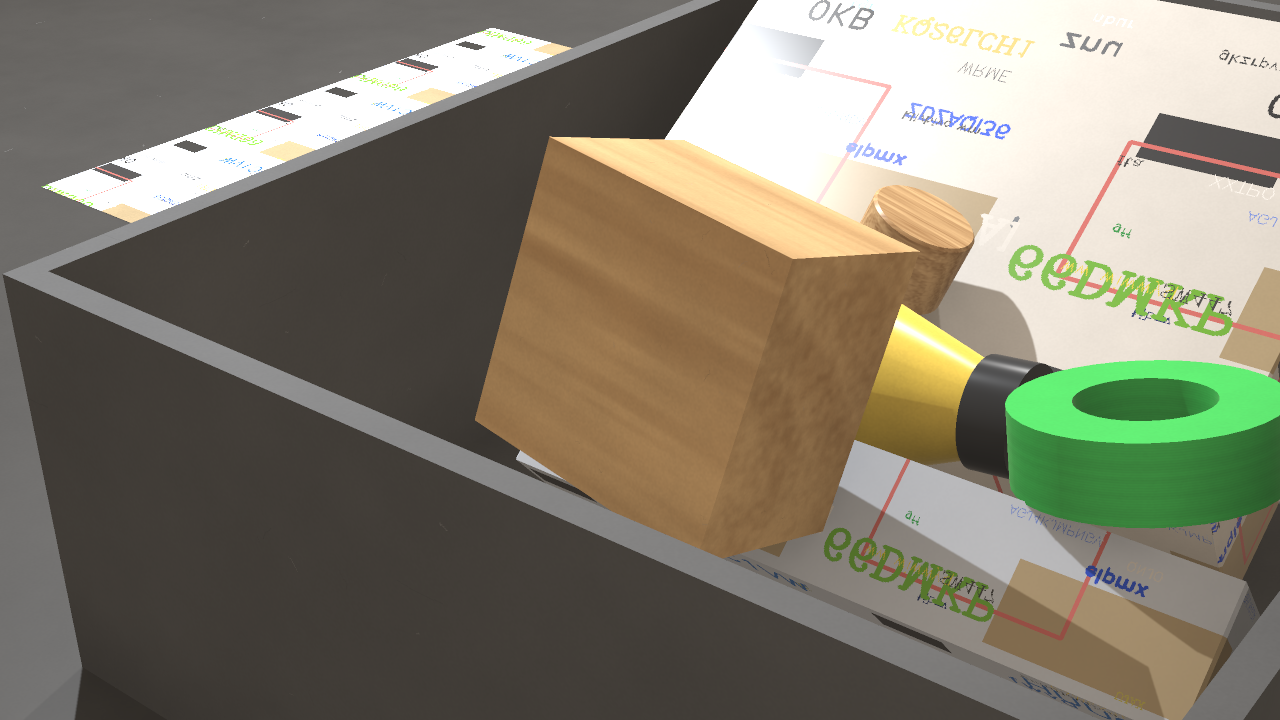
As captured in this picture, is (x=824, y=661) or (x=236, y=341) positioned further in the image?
(x=236, y=341)

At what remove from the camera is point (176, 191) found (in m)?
0.775

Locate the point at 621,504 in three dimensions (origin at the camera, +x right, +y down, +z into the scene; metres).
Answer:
(-0.004, 0.032, 0.381)

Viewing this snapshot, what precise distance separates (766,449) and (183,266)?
0.176m

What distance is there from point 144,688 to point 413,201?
0.161 m

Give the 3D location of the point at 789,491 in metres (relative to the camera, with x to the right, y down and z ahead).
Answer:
(0.033, 0.029, 0.385)

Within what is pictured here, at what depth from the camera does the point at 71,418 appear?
426mm

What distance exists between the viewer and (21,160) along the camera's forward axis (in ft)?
2.659

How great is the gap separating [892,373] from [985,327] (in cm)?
7.1

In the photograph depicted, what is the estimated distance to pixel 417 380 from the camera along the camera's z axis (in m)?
0.543

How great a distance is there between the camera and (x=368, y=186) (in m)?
0.501

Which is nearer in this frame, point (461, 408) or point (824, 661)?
point (824, 661)

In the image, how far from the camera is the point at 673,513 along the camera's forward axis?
37.1cm

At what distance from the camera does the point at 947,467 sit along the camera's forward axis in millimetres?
514

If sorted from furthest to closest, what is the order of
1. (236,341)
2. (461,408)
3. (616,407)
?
1. (461,408)
2. (236,341)
3. (616,407)

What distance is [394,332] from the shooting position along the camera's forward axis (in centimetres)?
52.8

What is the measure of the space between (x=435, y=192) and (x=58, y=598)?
163 millimetres

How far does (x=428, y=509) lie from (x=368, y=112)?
0.545m

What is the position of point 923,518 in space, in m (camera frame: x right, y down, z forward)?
(0.065, 0.036, 0.395)

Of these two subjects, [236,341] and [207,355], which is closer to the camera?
[207,355]

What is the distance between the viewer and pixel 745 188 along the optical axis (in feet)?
1.284

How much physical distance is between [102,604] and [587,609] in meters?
0.183

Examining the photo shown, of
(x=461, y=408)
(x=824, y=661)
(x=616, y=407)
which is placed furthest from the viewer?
(x=461, y=408)
